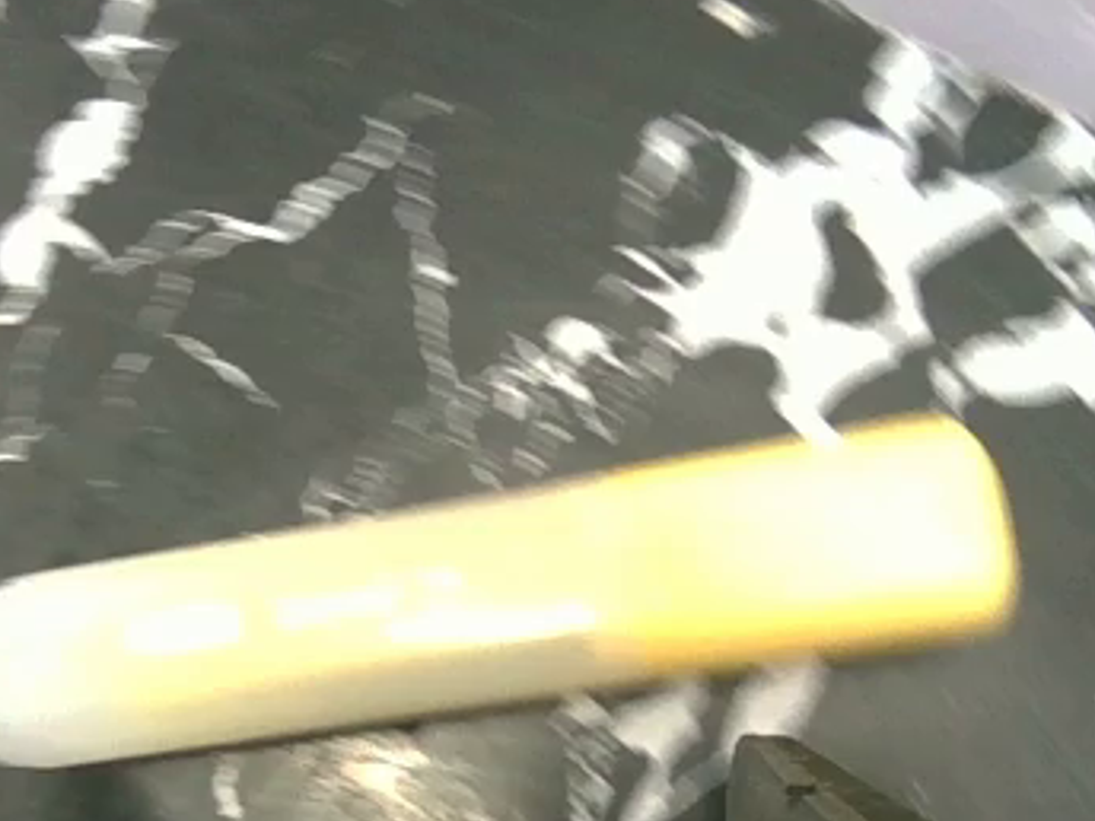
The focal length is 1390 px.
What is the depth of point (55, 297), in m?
0.184
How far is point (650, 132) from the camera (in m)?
0.178
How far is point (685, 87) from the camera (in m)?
0.178
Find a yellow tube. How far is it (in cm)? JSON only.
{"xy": [768, 552], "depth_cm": 15.2}
